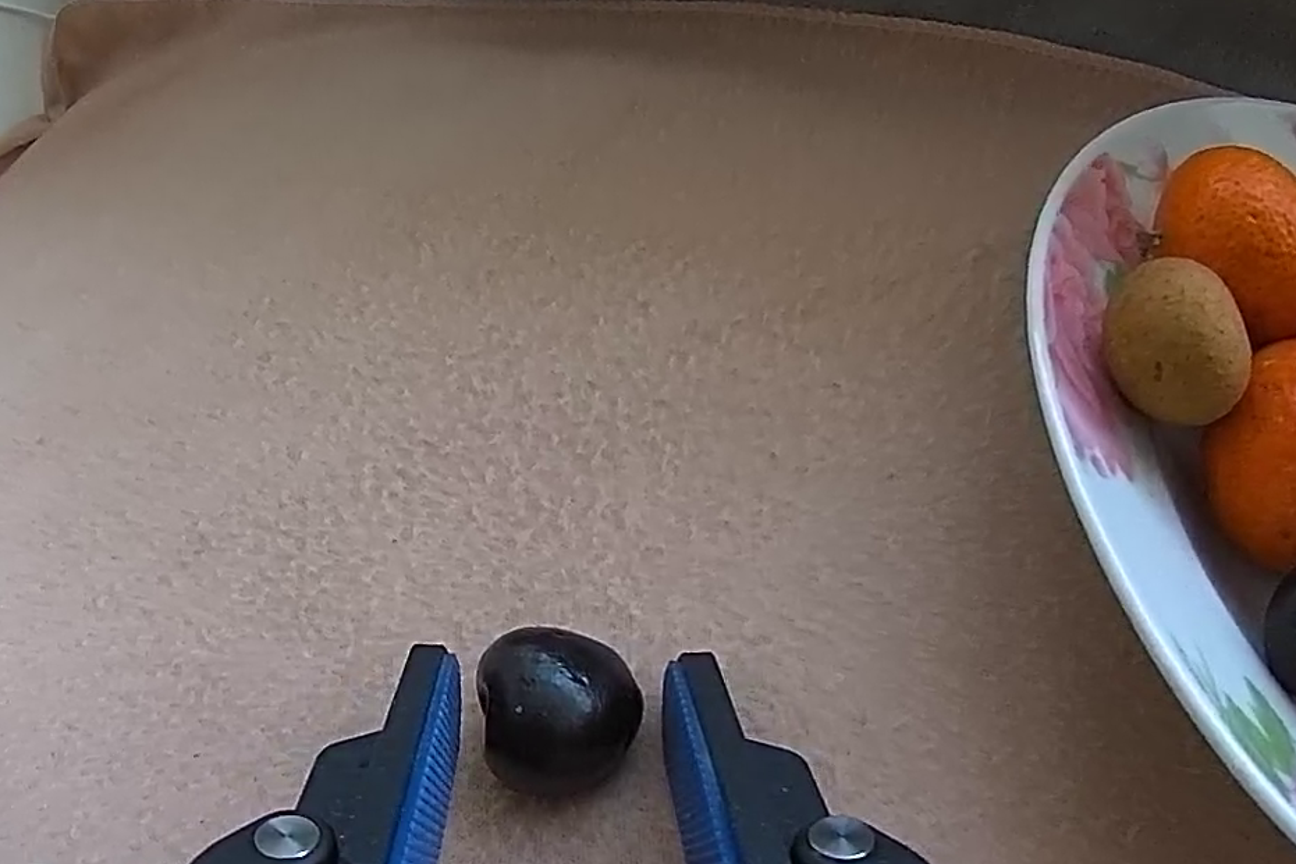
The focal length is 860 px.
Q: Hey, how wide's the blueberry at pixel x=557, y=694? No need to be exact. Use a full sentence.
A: The span of the blueberry at pixel x=557, y=694 from edge to edge is 23 mm.
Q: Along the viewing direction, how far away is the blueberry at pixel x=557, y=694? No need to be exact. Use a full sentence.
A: The blueberry at pixel x=557, y=694 is at a depth of 115 mm.
